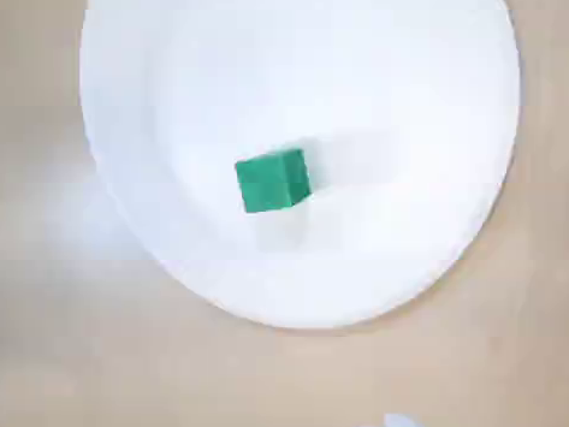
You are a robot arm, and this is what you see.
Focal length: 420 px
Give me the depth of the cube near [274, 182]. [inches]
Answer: Looks like 7.1 inches.
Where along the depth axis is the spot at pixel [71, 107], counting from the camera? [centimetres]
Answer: It's about 21.9 centimetres away.
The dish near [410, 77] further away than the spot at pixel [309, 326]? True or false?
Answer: False.
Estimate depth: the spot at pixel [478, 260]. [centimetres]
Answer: Its depth is about 17.8 centimetres.
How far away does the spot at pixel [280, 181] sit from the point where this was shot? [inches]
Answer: Depth: 7.0 inches.
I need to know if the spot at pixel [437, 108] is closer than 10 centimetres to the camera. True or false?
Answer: False.
